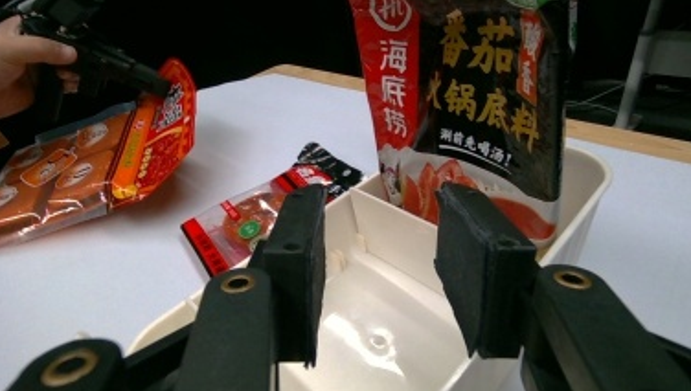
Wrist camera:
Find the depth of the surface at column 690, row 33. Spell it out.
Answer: One thousand two hundred seventy-eight millimetres
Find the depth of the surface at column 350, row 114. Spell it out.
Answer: Four hundred ninety-eight millimetres
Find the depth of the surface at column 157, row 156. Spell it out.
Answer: Three hundred seventy-one millimetres
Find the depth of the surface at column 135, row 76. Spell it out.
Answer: Four hundred eighteen millimetres
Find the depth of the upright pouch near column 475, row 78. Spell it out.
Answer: One hundred seventy-nine millimetres
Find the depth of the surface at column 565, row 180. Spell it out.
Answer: Two hundred seventeen millimetres
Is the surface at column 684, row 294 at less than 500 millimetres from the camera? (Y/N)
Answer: Y
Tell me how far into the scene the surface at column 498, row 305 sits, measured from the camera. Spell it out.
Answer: Seventy-four millimetres
